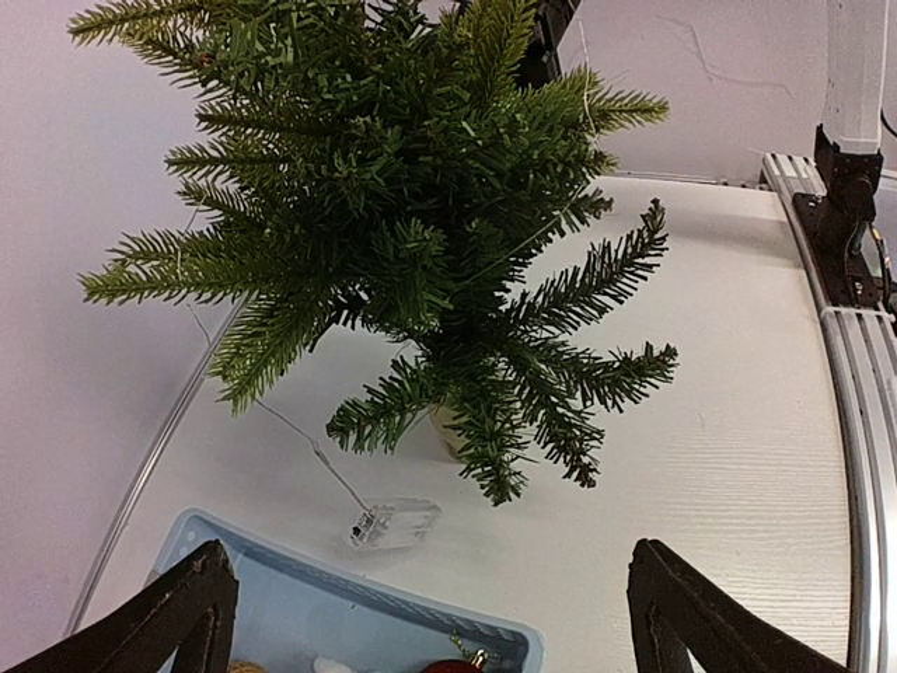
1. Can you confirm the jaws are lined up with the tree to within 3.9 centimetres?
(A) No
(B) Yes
A
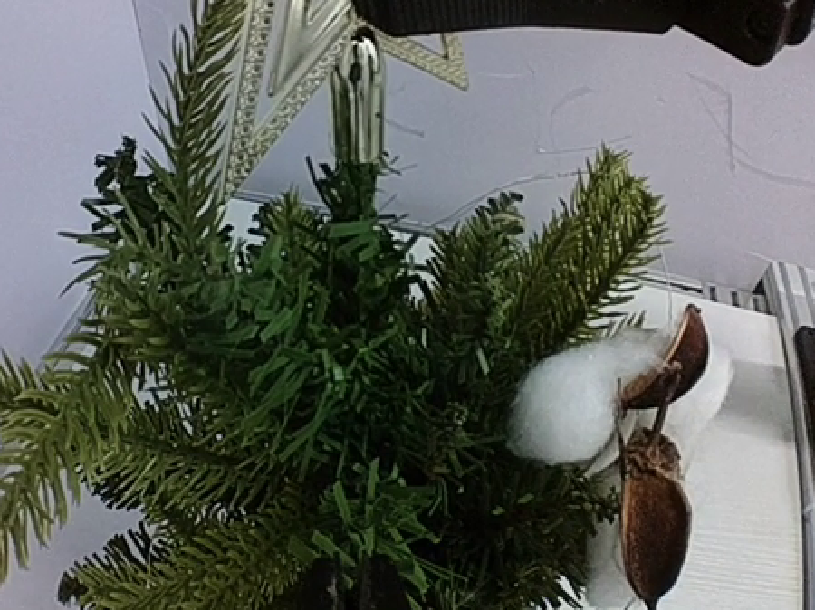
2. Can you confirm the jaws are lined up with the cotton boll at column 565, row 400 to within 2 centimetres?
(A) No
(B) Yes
A
